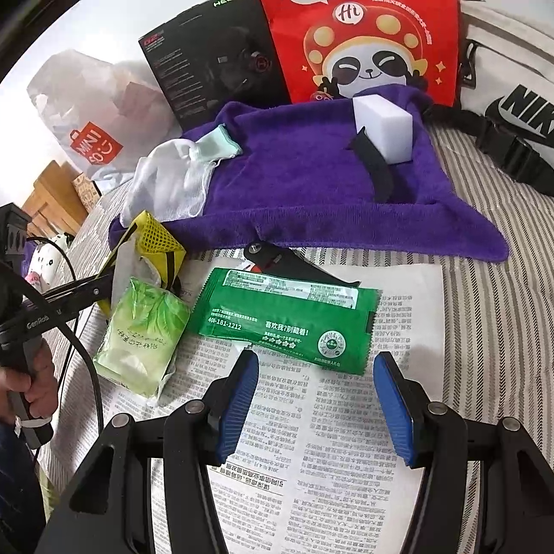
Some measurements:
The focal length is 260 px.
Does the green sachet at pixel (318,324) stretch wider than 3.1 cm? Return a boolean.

true

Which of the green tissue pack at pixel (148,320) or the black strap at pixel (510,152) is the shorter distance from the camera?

That would be the green tissue pack.

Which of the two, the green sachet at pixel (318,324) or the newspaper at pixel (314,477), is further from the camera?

The green sachet is the more distant one.

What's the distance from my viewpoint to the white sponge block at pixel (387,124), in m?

0.19 m from the camera.

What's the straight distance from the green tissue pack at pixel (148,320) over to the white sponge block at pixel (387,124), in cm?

approx 25 cm

